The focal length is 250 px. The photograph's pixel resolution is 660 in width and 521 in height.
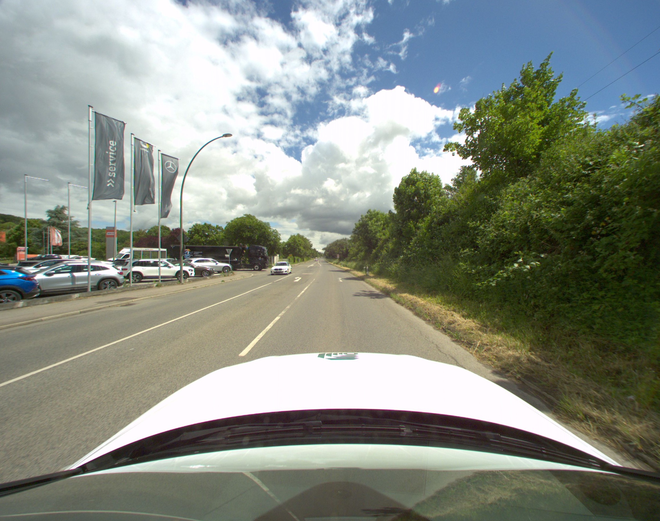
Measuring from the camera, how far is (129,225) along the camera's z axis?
14.6 metres

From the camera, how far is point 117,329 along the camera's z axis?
5.88 meters

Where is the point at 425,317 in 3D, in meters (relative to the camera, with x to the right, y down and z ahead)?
(2.34, 1.49, 6.38)

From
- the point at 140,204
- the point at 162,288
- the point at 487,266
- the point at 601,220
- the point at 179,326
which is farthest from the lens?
the point at 140,204

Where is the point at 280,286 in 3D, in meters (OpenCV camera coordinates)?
(-3.17, 1.58, 14.48)

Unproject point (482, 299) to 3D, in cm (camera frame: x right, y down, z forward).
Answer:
(417, 112, 694)

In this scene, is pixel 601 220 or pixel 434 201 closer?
pixel 601 220

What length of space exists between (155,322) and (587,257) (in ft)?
31.0

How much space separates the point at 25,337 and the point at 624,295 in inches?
447

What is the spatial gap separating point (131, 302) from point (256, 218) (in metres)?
37.5

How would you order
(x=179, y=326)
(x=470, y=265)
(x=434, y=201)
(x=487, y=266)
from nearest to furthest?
1. (x=179, y=326)
2. (x=487, y=266)
3. (x=470, y=265)
4. (x=434, y=201)

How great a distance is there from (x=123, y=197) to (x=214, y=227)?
59249 mm

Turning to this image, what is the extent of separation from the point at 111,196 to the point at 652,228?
61.5ft

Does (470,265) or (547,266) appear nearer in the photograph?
(547,266)

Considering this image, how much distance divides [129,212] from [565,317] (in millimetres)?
19595

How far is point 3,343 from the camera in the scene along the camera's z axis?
4.90 m

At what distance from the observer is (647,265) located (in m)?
3.79

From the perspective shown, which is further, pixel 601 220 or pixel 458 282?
pixel 458 282

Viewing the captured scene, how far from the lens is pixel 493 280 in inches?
234

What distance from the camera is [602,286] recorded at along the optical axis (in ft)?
14.2

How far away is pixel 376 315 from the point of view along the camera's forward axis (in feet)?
21.7

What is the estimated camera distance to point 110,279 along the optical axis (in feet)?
43.6

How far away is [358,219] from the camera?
3695cm
